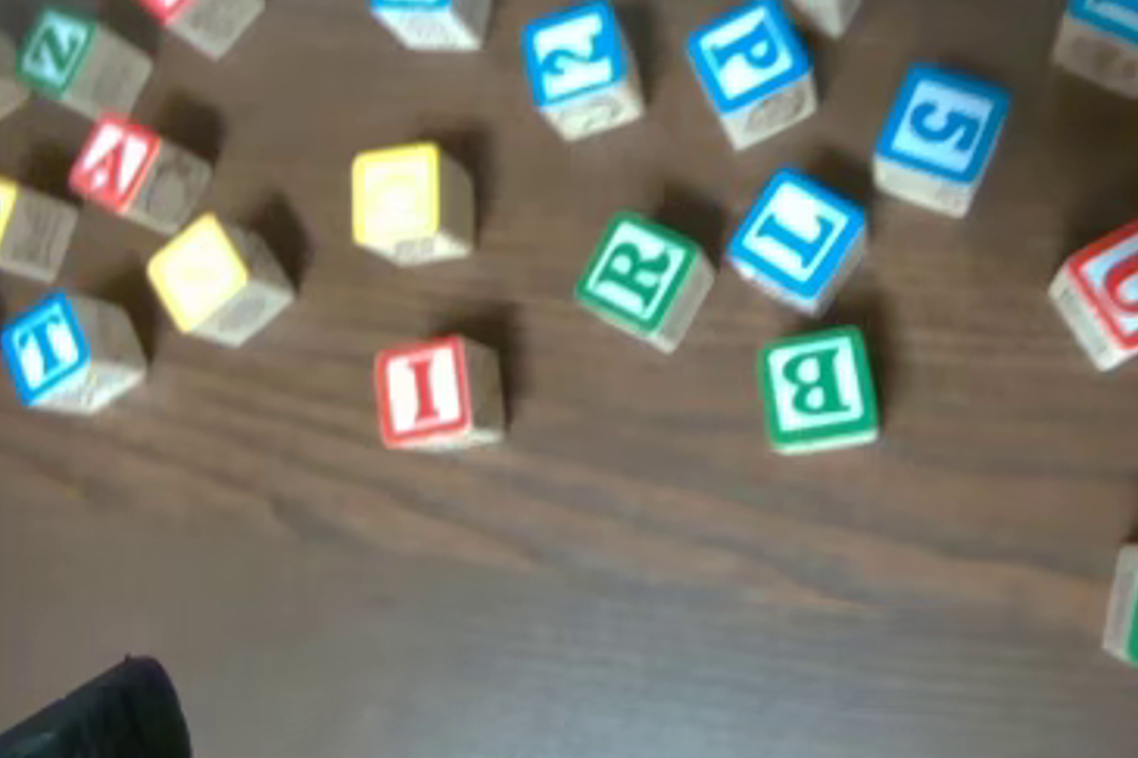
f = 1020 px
What gripper opening do I need for the yellow-topped cube seen at (409, 185)?
=> 0.039 m.
Estimate the distance from the camera to the yellow-topped cube seen at (409, 185).
=> 0.326 m.
